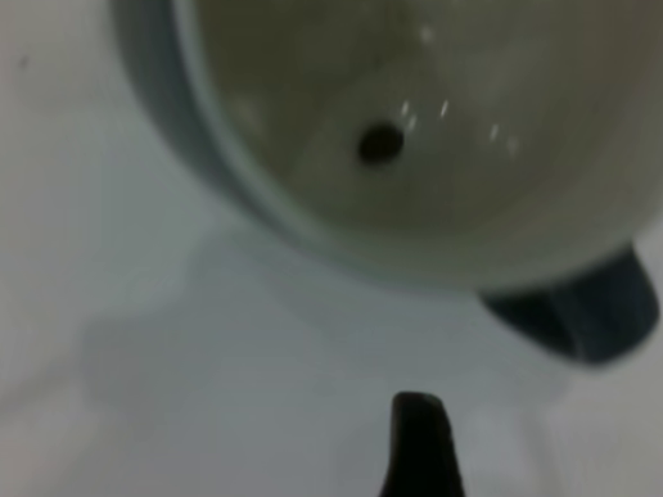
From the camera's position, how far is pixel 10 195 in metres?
0.182

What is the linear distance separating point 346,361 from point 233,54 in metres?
0.088

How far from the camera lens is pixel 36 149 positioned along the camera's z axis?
181 mm

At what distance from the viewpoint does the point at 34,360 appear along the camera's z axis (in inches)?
7.64

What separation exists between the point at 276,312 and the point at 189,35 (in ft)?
0.244

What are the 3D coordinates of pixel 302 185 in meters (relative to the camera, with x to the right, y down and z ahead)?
(-0.007, -0.016, 0.200)

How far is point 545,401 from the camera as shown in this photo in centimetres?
23.7

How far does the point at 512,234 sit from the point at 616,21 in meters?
0.062

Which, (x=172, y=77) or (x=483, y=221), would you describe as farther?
(x=483, y=221)

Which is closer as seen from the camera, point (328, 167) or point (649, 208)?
point (328, 167)

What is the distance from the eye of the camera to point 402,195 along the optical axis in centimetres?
20.7

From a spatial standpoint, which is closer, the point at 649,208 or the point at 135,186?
the point at 135,186

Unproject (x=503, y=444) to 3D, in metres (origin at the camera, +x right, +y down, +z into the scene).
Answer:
(0.051, 0.058, 0.238)

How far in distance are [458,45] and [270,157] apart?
5.6 cm

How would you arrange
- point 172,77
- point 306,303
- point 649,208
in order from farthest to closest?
point 649,208 → point 306,303 → point 172,77

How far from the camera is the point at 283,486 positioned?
0.222m

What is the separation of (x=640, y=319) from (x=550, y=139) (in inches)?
2.56

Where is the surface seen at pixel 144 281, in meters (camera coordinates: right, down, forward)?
(-0.047, 0.008, 0.196)

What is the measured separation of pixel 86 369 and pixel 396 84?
107 mm

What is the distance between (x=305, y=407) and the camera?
0.217 metres

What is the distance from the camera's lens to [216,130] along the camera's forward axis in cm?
19.0

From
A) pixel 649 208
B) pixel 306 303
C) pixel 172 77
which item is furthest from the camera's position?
pixel 649 208

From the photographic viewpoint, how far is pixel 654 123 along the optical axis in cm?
22.1
